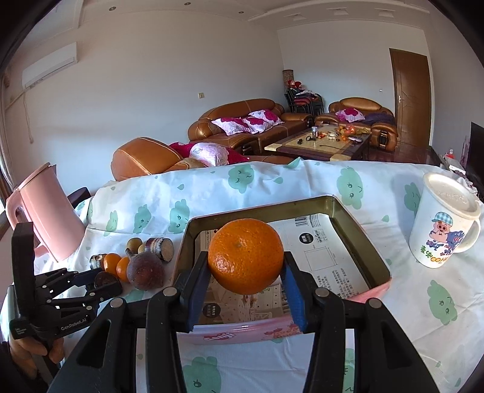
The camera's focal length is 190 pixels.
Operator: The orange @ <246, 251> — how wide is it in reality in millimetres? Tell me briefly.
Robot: It's about 44mm across.
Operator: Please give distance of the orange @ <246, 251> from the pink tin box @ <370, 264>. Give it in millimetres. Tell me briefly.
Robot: Somewhere around 146mm.
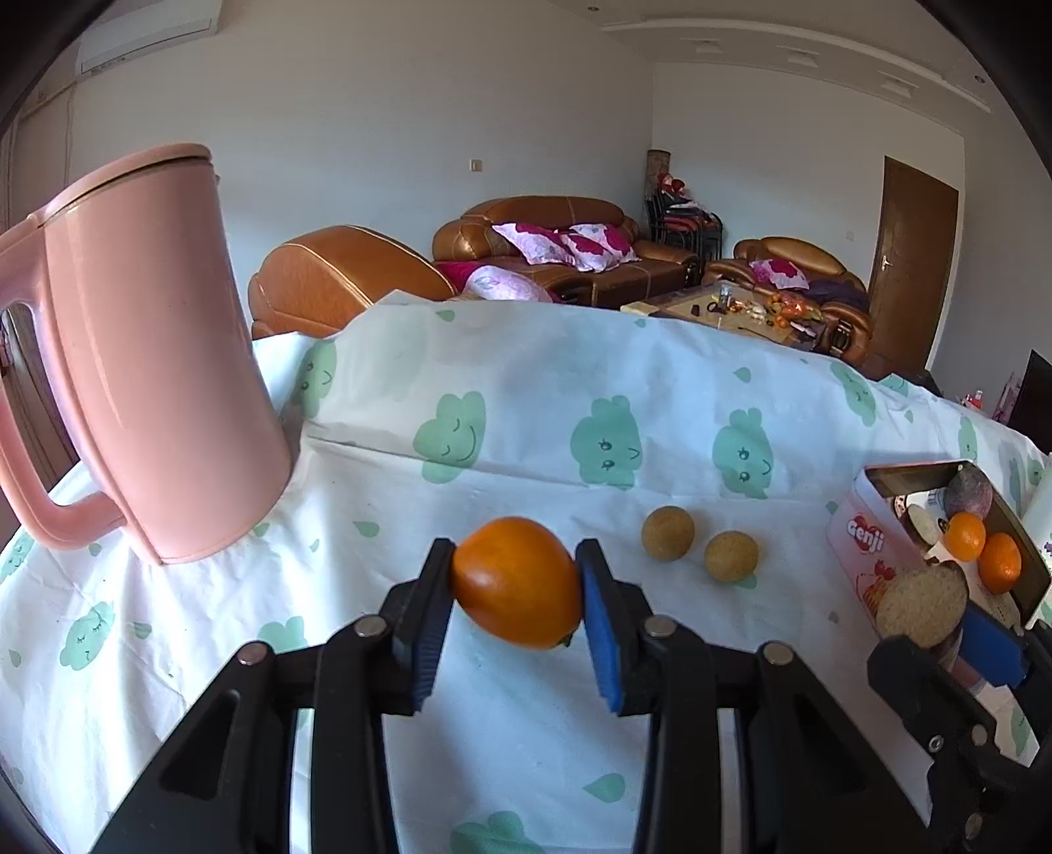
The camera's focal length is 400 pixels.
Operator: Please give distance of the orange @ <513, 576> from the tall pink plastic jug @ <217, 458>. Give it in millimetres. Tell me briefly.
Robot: Somewhere around 176mm.
